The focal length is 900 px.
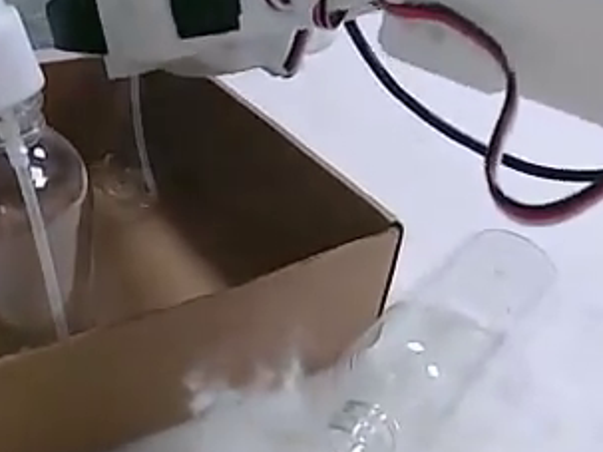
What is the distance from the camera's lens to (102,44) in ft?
0.927

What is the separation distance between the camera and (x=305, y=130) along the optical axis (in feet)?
1.463

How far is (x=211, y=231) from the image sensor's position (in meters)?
0.361

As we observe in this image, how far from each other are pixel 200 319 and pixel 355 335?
70 millimetres

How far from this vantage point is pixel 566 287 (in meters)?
0.366

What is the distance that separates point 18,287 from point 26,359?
1.9cm

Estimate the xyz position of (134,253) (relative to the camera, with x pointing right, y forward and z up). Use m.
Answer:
(-0.065, 0.345, -0.010)

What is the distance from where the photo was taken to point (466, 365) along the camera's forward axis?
12.47 inches

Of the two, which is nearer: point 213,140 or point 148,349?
point 148,349

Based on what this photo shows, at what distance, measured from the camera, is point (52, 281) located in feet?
0.716

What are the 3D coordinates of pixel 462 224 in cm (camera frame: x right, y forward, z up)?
(6.8, 39.5, 0.0)

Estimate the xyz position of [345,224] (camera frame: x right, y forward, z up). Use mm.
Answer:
(15, 305, 1)

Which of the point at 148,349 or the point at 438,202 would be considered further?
the point at 438,202

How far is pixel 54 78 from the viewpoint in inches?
13.98

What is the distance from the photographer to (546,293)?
1.181 feet

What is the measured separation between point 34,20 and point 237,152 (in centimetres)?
17.1

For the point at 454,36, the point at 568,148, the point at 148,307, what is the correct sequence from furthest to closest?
1. the point at 568,148
2. the point at 148,307
3. the point at 454,36

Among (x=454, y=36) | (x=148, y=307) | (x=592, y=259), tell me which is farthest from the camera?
(x=592, y=259)

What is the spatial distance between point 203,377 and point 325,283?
47 mm

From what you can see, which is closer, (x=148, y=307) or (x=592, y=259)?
(x=148, y=307)

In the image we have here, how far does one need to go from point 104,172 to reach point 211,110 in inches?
2.37

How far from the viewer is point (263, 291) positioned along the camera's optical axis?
0.260 m

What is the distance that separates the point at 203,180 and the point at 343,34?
7.93 inches
